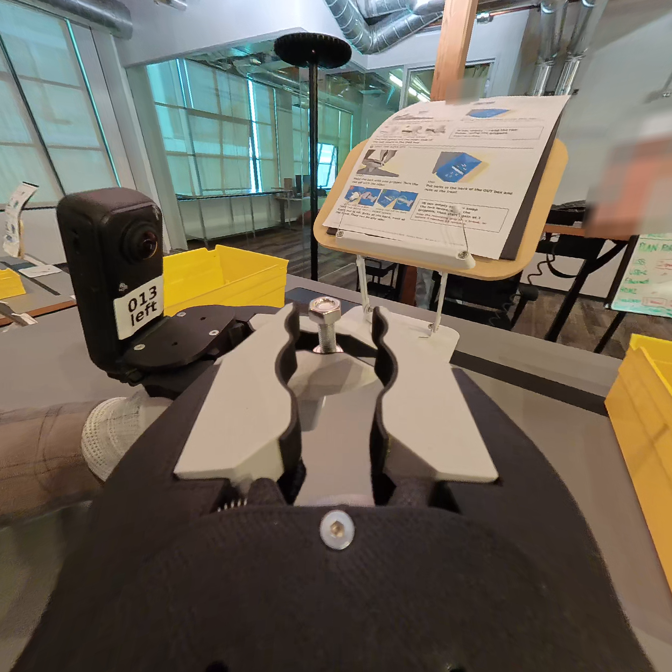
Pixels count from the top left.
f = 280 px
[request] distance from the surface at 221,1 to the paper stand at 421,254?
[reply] They're about 160.0 inches apart.
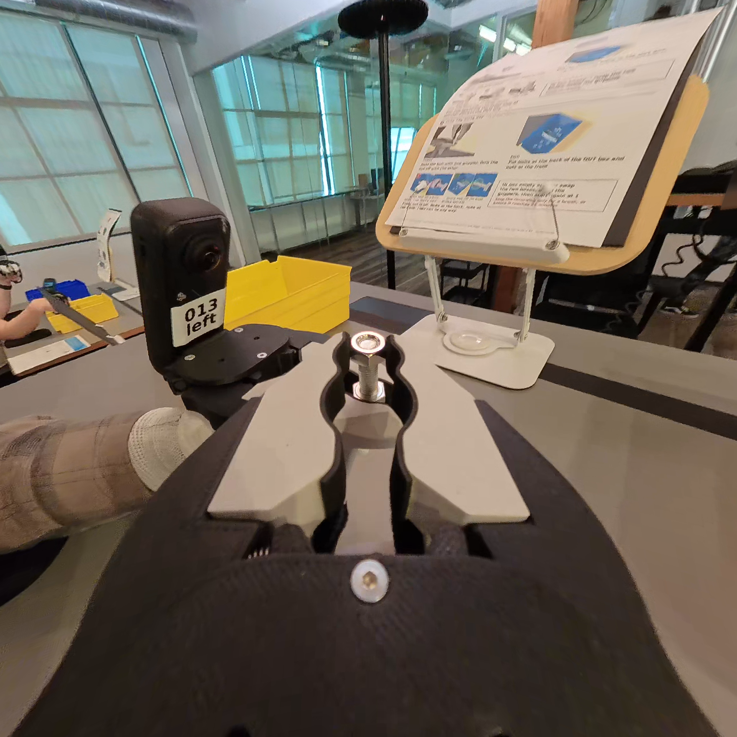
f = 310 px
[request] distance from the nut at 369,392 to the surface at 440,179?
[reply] They're about 16.5 inches apart.
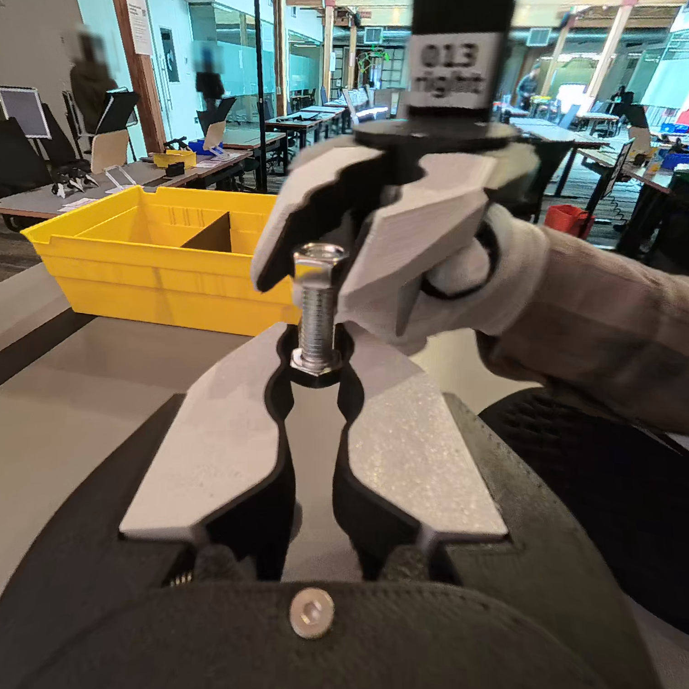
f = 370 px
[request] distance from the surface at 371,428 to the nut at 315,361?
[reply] They're about 1.2 inches apart.
